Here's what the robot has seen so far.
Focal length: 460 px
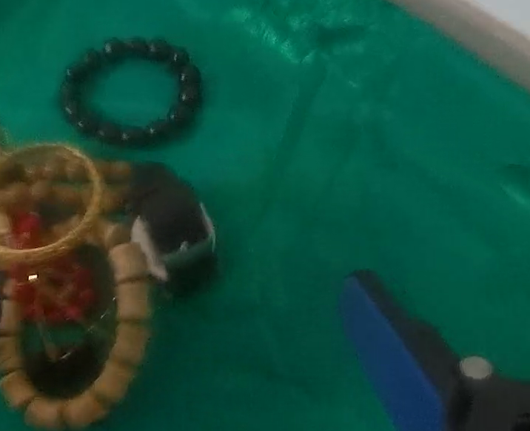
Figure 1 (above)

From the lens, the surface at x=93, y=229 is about 18.5 cm away.
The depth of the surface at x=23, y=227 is 17.5 cm.
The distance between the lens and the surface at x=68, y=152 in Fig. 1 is 19.6 cm.
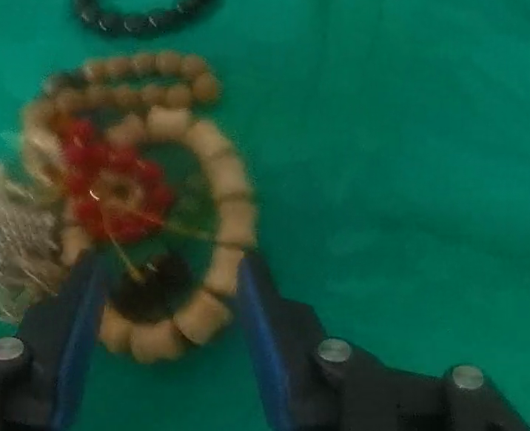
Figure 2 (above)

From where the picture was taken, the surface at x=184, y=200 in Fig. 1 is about 13.9 cm away.
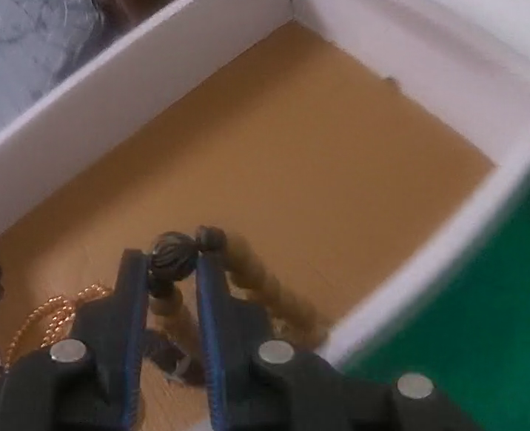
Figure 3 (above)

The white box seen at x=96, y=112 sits 37.5 cm from the camera.
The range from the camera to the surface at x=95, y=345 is 8.8 cm.
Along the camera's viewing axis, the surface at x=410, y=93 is 37.3 cm out.
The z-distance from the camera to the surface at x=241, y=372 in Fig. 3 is 8.5 cm.
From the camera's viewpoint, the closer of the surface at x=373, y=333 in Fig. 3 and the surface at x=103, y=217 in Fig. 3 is the surface at x=373, y=333 in Fig. 3.
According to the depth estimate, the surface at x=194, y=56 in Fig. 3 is 40.4 cm from the camera.
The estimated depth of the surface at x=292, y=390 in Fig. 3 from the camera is 7.8 cm.
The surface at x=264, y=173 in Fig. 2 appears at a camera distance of 16.9 cm.
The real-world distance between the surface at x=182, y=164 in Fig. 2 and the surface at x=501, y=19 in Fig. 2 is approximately 15.6 cm.
